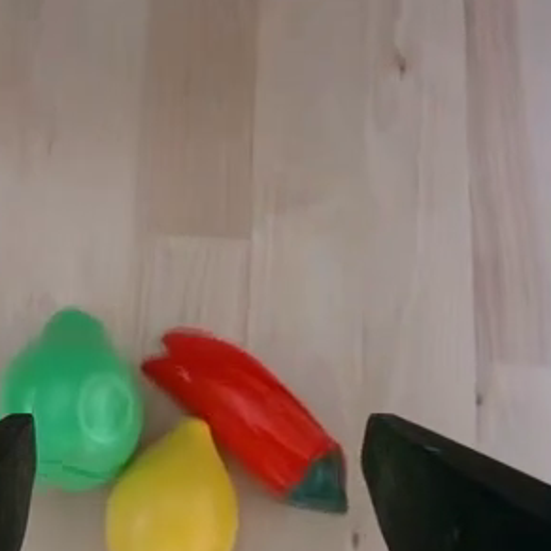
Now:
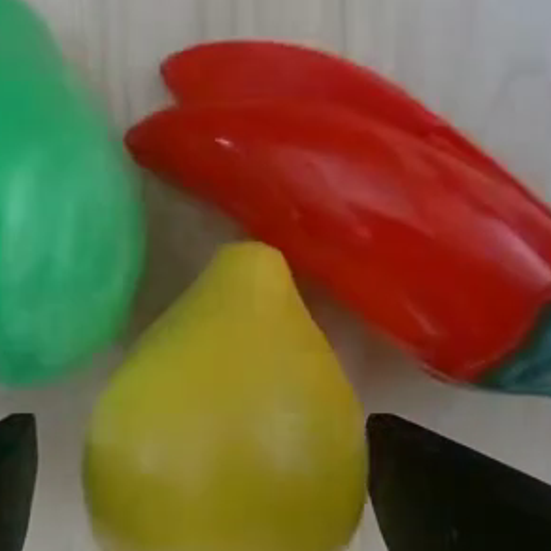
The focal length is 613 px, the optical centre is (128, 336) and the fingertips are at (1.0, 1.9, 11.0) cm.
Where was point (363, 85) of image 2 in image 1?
[247, 360]
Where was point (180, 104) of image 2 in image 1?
[169, 353]
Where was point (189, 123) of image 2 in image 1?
[173, 363]
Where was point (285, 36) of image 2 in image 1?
[217, 330]
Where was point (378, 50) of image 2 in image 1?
[259, 344]
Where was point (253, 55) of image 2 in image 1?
[203, 339]
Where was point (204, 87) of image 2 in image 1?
[181, 348]
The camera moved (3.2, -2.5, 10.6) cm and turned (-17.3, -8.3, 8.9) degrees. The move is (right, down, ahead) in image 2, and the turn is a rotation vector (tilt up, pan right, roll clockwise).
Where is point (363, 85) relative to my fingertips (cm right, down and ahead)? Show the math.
Same point in image 1: (247, 360)
Lens distortion: too large to triangulate
Depth by eye ≈ 9.0 cm
Right of the camera = (x - centre x) × depth / focal length = (363 - 128) × 9.0 / 613 = 3.5 cm
Down from the camera = (y - centre y) × depth / focal length = (85 - 336) × 9.0 / 613 = -3.7 cm
From the fingertips = (right, down, depth) - fingertips = (3.5, -3.7, 9.0) - (1.0, 1.9, 11.0) = (2.5, -5.6, -2.0) cm
Is that point where the fingertips would close? no
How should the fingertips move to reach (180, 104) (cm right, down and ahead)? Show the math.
Same point in image 1: (169, 353)
Lens distortion: small
Without the rotation = (169, 353) rotated by (17.3, 8.3, -8.9) degrees = (251, 148)
Shift in x = 251 - 180 = 71 px
Pixels from centre = 251 - 128 = 123 px
Depth = (focal length × move right - pixels from centre × move ahead) / shift = (613 × 3.2 - 123 × 10.6) / 71 = (1961.6 - 1303.8) / 71 = 657.8 / 71 = 9.3 cm
Right of the camera = (x - centre x) × depth / focal length = (180 - 128) × 9.3 / 613 = 0.8 cm
Down from the camera = (y - centre y) × depth / focal length = (104 - 336) × 9.3 / 613 = -3.5 cm
From the fingertips = (right, down, depth) - fingertips = (0.8, -3.5, 9.3) - (1.0, 1.9, 11.0) = (-0.2, -5.4, -1.7) cm
Is that point where the fingertips would close? no
